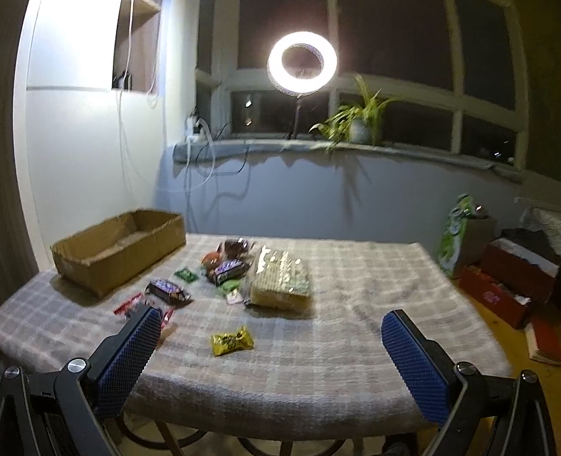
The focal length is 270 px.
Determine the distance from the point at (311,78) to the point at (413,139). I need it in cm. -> 94.9 centimetres
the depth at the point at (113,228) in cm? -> 53.2 centimetres
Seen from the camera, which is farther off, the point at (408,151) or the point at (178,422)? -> The point at (408,151)
